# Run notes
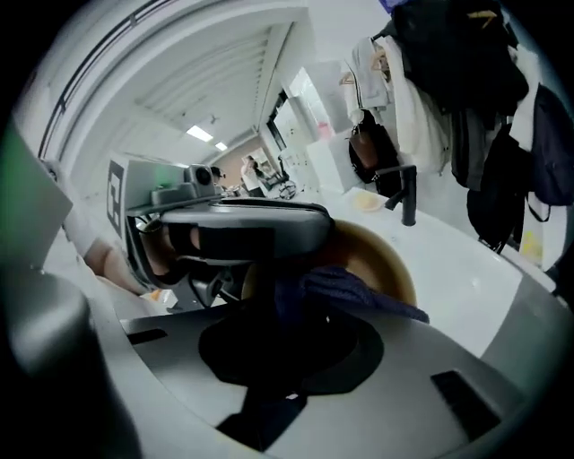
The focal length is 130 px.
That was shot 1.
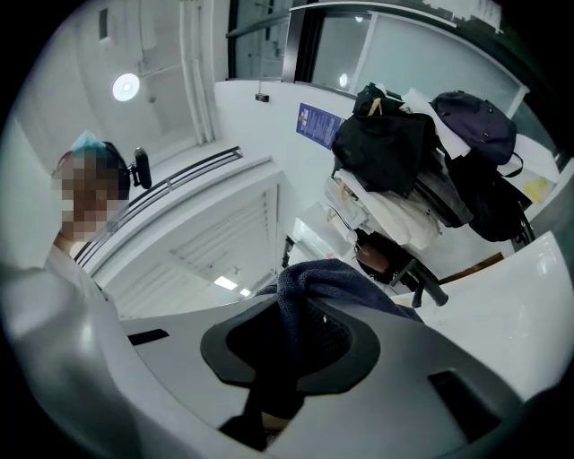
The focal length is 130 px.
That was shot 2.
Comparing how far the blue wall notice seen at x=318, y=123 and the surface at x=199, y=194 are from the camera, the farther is the surface at x=199, y=194.
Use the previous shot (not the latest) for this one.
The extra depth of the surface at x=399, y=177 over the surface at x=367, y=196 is 0.409 metres.
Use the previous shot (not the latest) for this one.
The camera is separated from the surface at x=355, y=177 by 1.182 metres.
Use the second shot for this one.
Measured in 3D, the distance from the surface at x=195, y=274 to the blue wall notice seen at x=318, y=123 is 2.795 metres.
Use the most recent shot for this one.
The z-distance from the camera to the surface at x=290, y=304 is 0.090 metres.
